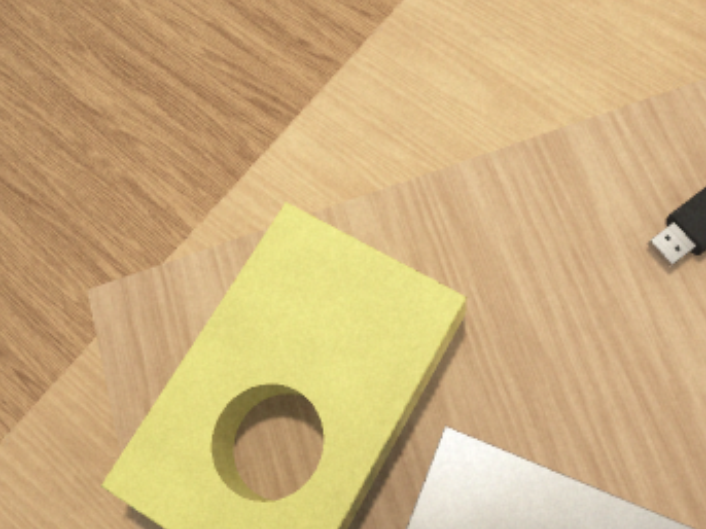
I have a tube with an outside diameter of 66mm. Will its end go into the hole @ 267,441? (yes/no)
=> no
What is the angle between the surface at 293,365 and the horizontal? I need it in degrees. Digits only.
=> 0
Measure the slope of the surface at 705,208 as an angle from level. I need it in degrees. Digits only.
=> 1
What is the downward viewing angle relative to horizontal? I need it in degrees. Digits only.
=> 71
